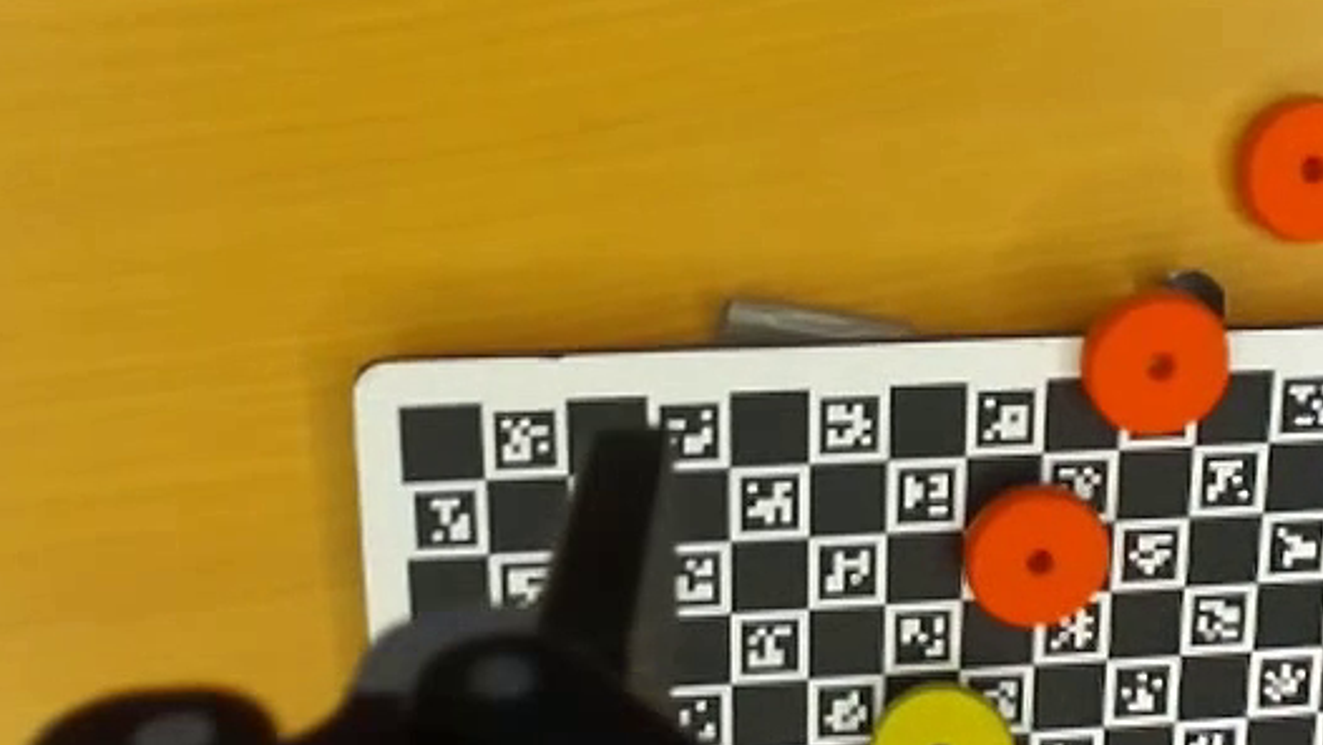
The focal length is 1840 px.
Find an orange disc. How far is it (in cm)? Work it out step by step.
Location: (1306, 169)
Edges: (1309, 96), (1309, 240)
Size in pixels = 240 - 96 = 144 px
Real size ≈ 3.7 cm
Distance from the camera = focal length · real size / size in pixels = 1840 · 3.7 / 144 = 47.3 cm
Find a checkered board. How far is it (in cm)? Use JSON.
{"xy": [1251, 711], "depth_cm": 49.6}
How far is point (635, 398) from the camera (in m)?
0.450
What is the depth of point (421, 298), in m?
0.459
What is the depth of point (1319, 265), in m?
0.488
